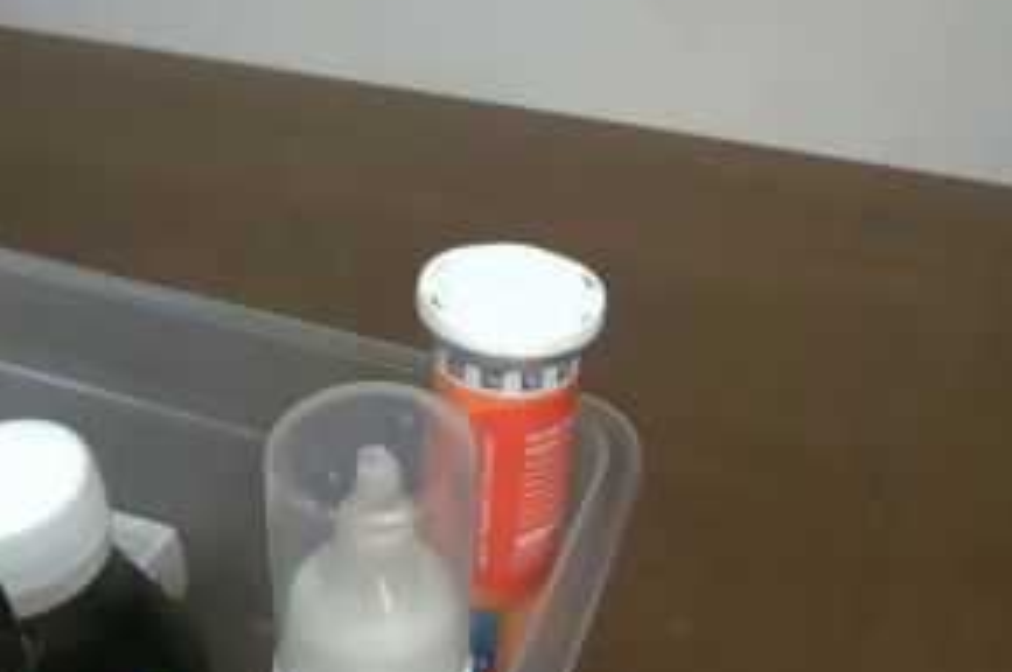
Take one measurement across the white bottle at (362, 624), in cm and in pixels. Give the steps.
Physical size ≈ 2.9 cm
Edges: (281, 624), (467, 624)
Apparent size = 467 - 281 = 186 px
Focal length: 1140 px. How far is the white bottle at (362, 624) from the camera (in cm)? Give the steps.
Distance = focal length × physical size / apparent size = 1140 × 2.9 / 186 = 17.8 cm
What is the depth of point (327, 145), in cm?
58.7
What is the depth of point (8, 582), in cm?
18.4
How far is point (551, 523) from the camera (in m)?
0.222
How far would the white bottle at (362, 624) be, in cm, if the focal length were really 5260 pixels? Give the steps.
Distance = focal length × physical size / apparent size = 5260 × 2.9 / 186 = 82.0 cm
